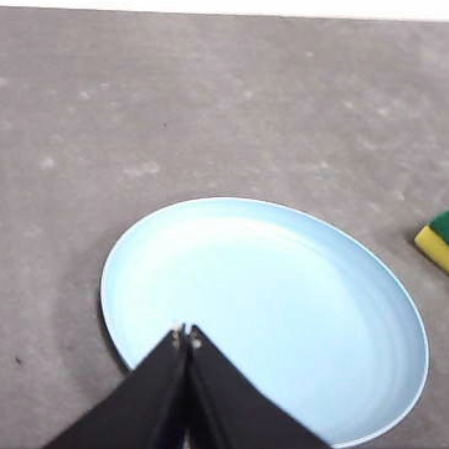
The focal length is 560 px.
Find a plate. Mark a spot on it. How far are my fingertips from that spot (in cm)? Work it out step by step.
Where the fingertips would meet: at (185, 344), depth ≈ 13.3 cm
Plate: at (298, 304), depth ≈ 37.5 cm
Forward = object depth - fingertip depth = 37.5 - 13.3 = 24.2 cm
Right of the fingertips ≈ 7.5 cm
Down from the fingertips ≈ 2.3 cm
Straight-line distance = √(forward² + right² + down²) = √(24.2² + 7.5² + 2.3²) = 25.4 cm
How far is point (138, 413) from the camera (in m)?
0.09
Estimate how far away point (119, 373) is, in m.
0.32
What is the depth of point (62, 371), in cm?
31.2
